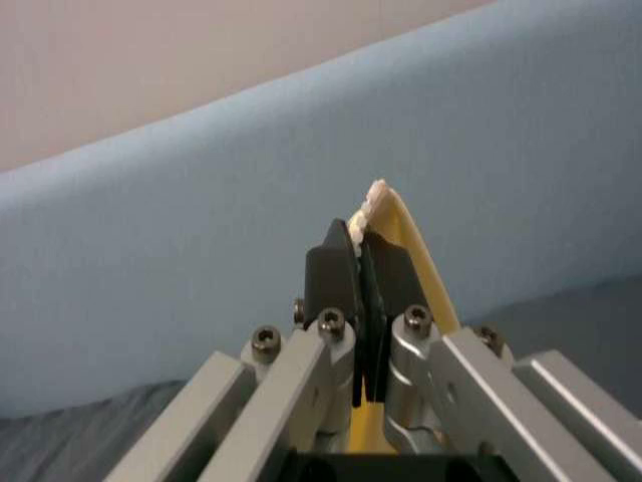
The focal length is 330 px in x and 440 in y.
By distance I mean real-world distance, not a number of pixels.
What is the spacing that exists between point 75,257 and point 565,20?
2.678 ft

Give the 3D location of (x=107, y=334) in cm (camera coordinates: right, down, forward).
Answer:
(-39.4, 12.8, 60.6)

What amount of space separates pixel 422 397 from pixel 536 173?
0.522 metres

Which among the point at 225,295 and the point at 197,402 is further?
the point at 225,295

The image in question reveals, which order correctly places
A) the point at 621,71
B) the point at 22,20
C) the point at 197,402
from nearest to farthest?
the point at 197,402
the point at 621,71
the point at 22,20

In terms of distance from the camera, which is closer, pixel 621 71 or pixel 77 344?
pixel 621 71

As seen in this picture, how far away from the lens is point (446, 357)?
0.255ft

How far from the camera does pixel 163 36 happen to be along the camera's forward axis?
1.938 feet

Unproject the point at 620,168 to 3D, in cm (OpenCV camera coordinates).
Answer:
(45.9, -8.6, 49.0)

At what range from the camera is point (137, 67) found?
61.0 cm

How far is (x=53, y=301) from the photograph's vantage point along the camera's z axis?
1.941ft

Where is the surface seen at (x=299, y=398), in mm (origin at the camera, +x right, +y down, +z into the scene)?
(-4, 24, 67)

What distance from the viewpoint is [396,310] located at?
9.7cm

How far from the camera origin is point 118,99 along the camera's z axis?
2.066 ft

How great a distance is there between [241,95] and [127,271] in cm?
30.4

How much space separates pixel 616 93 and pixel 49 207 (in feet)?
2.933

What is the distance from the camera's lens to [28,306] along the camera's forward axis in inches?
23.52

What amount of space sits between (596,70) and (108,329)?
85.3cm

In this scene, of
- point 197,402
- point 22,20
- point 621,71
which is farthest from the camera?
point 22,20

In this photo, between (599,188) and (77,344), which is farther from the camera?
(77,344)

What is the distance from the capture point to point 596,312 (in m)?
0.492

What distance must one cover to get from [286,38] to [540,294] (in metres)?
0.561

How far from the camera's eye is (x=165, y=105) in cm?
63.5
